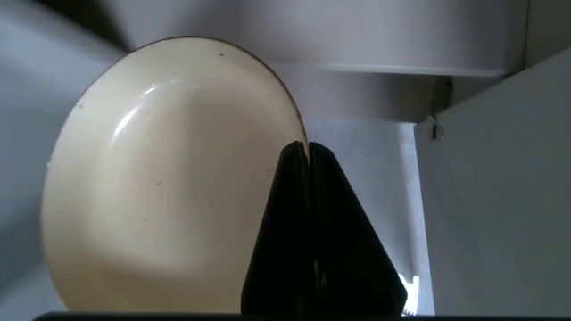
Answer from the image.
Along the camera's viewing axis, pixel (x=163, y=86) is 7 inches out.
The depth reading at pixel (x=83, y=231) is 7 inches.
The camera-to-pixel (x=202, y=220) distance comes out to 7 inches.
